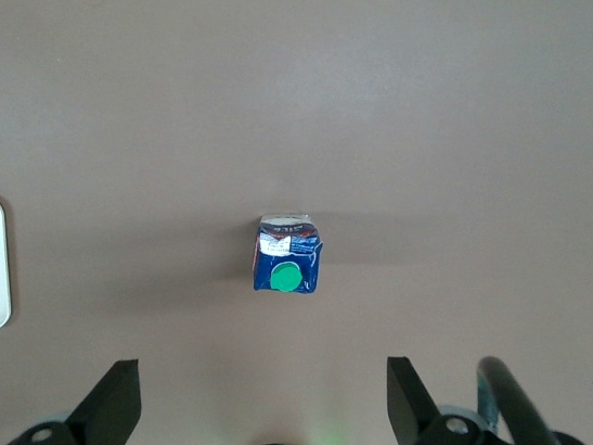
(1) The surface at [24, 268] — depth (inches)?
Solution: Approx. 26.0 inches.
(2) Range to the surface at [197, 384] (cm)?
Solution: Approx. 70.4 centimetres.
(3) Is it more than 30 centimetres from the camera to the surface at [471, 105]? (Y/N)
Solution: Y.
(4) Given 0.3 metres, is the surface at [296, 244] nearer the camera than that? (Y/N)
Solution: N.
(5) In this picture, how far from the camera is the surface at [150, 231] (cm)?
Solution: Approx. 65.1 centimetres.
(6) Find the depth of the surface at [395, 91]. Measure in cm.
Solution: Approx. 61.2 centimetres.
